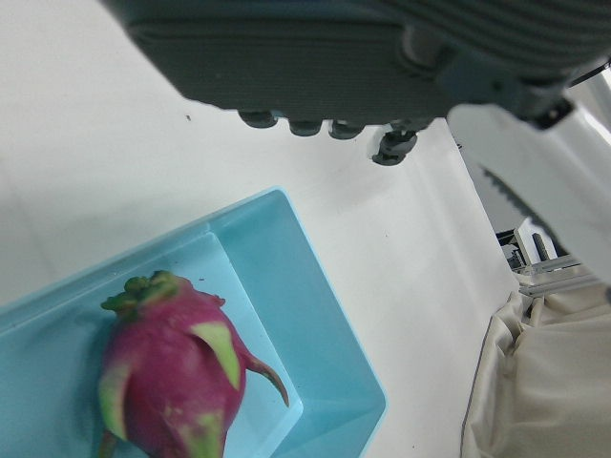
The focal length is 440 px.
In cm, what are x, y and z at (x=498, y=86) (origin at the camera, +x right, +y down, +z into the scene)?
(4.0, -2.9, 9.2)

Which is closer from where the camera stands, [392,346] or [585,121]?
[585,121]

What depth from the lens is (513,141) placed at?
4.12 inches

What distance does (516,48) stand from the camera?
2.95 inches

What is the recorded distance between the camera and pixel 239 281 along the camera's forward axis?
0.438m

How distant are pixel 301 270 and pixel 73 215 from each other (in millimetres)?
189

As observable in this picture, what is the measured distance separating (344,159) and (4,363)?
52.2 cm

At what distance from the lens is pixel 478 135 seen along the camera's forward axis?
10.8 cm

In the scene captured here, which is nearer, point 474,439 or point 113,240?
point 113,240

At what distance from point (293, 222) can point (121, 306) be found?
0.506ft

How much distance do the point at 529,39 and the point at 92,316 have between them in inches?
12.79

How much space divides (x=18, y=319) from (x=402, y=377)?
50.1 cm

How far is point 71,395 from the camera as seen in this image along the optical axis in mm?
294

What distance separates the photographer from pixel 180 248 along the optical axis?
1.292 ft

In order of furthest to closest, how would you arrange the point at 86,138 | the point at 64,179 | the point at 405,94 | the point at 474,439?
the point at 474,439 → the point at 86,138 → the point at 64,179 → the point at 405,94

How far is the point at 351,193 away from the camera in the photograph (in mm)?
677

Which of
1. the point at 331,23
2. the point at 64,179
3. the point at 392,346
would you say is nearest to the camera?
the point at 331,23

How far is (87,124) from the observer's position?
36.5 centimetres

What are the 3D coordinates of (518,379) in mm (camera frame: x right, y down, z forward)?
(407, 292, 847)

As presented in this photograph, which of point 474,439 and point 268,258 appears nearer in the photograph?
point 268,258

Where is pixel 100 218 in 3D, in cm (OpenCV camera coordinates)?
(-16.4, -0.7, 35.1)

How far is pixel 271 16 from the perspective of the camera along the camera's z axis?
9.3 centimetres

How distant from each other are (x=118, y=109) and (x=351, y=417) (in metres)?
0.351
